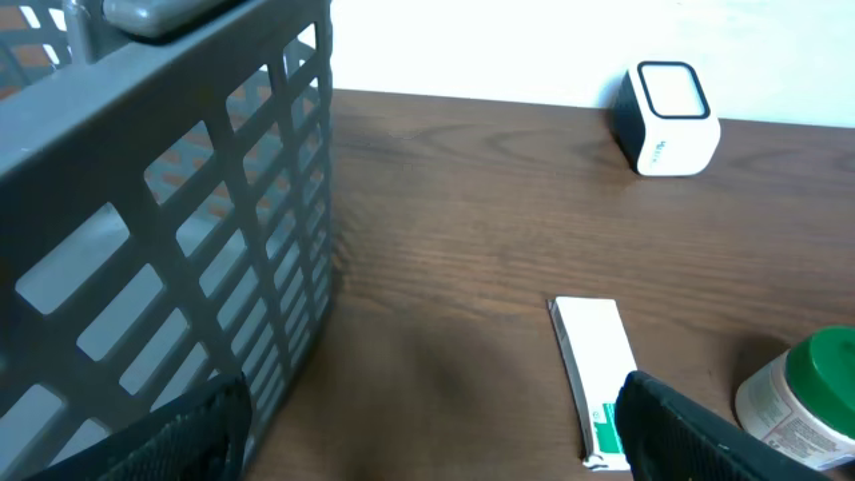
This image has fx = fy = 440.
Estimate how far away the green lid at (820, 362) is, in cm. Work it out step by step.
Actual span ≈ 5.3 cm
Edges: (820, 330), (820, 418)
Span in pixels = 418 − 330 = 88 px
Distance = focal length × actual span / span in pixels = 440 × 5.3 / 88 = 26.5 cm
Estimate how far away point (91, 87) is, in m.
0.08
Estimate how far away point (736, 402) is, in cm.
31.7
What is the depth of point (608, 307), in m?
0.34
